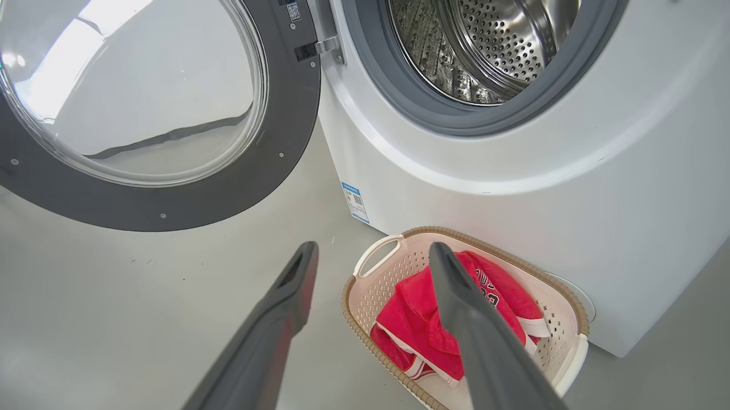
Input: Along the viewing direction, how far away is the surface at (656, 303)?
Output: 28.8 centimeters
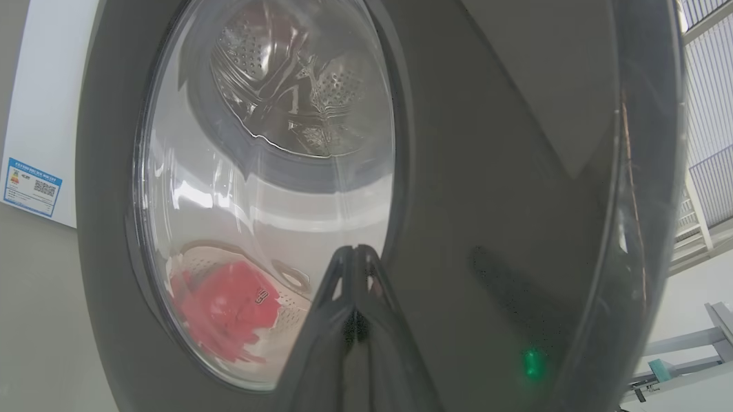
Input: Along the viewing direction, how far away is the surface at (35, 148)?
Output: 39.3 centimeters
